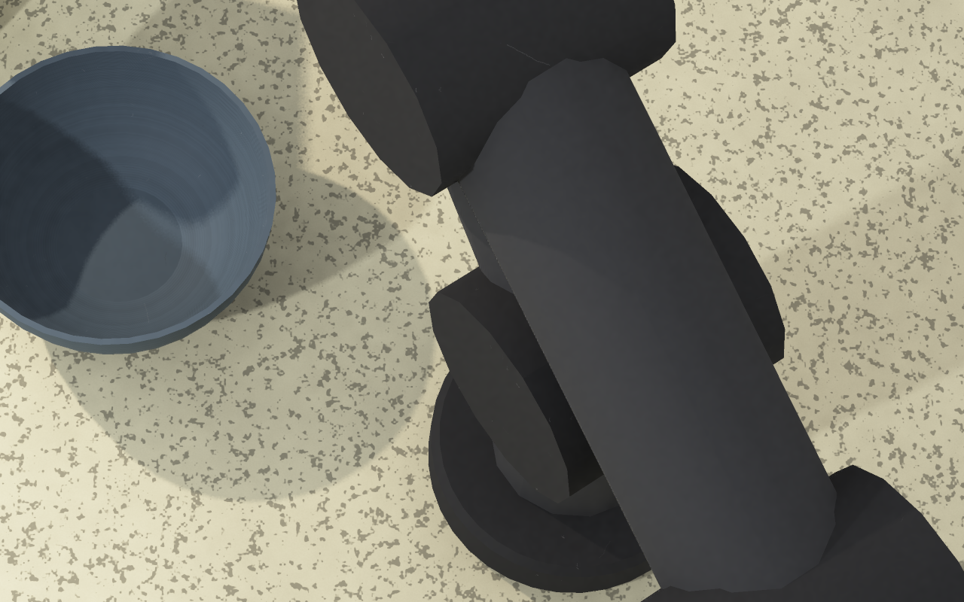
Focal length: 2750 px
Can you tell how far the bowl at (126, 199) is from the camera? 4.5 ft
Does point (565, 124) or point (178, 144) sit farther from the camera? point (178, 144)
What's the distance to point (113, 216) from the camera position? 4.5 ft
